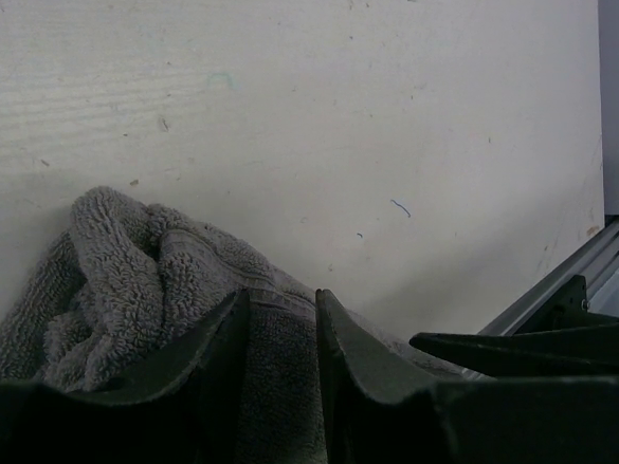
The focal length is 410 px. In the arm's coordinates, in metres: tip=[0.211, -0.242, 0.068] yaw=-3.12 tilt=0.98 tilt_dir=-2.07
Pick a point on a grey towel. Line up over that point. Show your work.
Grey towel: at (134, 272)
Going straight down, the gripper lands at: (282, 296)
Gap right in the picture ≈ -0.048 m
Gap up in the picture ≈ 0.011 m
Picture right, in the arm's axes = (cos(yaw), sin(yaw)) = (cos(-3.12), sin(-3.12)) = (-1.000, -0.022)
Picture up, in the arm's axes = (-sin(yaw), cos(yaw)) = (0.022, -1.000)
Move = gap right × picture right + gap up × picture up = -0.048 × (-1.000, -0.022) + 0.011 × (0.022, -1.000) = (0.048, -0.010) m
Goal = tip + move = (0.211, -0.242) + (0.048, -0.010) = (0.259, -0.252) m
Length of the move = √(0.048² + (-0.010)²) = 0.049 m
Lined up before moving (within 0.02 m)? 0.049 ≥ 0.02, so no
